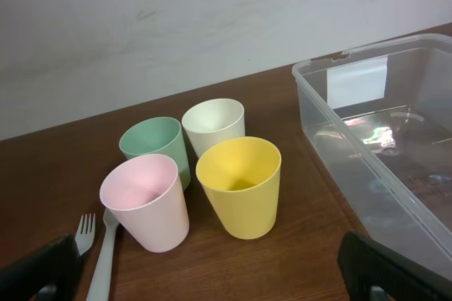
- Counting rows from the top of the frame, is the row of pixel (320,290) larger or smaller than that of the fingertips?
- Larger.
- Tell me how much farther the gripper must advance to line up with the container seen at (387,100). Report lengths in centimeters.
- ~30.8 cm.
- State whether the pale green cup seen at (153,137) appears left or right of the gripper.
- Left.
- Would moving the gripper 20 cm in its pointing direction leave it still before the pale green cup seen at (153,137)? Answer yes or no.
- Yes.
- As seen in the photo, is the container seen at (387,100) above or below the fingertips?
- Above.
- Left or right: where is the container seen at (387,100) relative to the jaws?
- Right.
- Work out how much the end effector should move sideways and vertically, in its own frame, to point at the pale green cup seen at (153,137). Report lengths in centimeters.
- 8.0 cm left; 7.2 cm down.
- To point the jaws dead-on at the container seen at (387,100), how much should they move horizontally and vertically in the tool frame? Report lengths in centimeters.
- 24.9 cm right; 3.3 cm down.
